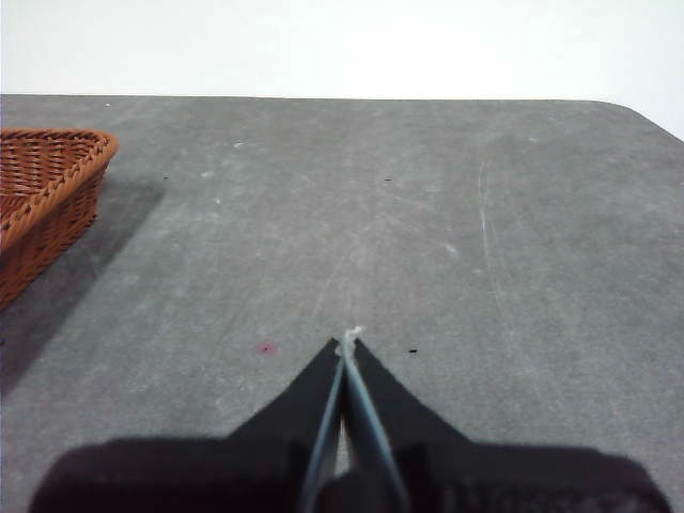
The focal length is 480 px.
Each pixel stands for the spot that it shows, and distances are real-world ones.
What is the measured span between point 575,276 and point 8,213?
46.5 cm

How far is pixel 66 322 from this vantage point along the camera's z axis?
307mm

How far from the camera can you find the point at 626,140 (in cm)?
59.2

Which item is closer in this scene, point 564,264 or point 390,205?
point 564,264

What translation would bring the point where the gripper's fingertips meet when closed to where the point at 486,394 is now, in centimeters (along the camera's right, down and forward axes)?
(7.5, 5.2, 13.3)

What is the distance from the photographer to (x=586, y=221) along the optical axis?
0.426 metres

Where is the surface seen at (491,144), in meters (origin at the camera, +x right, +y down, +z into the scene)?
(0.167, -0.131, 0.575)

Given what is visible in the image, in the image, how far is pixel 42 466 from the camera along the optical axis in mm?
226

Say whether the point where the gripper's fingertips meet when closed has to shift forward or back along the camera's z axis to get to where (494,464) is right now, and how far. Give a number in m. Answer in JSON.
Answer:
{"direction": "back", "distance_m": 0.078}

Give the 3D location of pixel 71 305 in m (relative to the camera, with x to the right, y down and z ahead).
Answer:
(-0.184, 0.033, 0.319)

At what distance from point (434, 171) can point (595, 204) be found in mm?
157

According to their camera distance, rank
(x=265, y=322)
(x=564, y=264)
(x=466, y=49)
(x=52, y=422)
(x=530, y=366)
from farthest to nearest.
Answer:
(x=466, y=49) > (x=564, y=264) > (x=265, y=322) > (x=530, y=366) > (x=52, y=422)

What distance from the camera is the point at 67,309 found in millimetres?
316

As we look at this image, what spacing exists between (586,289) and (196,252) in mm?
291

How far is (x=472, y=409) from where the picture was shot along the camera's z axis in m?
0.259

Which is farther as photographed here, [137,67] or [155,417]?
[137,67]

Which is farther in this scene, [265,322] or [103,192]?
[103,192]

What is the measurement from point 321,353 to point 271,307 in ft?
0.696

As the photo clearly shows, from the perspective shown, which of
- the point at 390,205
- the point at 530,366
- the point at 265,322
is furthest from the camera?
the point at 390,205

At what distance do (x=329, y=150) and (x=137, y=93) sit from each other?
0.347m

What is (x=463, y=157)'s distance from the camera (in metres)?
0.542

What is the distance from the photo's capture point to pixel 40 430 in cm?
24.2

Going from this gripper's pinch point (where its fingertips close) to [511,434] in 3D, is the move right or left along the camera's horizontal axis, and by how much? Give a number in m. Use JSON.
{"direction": "right", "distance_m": 0.082}

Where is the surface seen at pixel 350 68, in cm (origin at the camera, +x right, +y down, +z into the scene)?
(-0.1, -26.8, 69.4)

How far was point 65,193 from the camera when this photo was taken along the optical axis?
32.2cm

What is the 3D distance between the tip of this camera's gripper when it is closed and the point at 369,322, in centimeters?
18.1

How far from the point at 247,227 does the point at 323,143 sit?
203mm
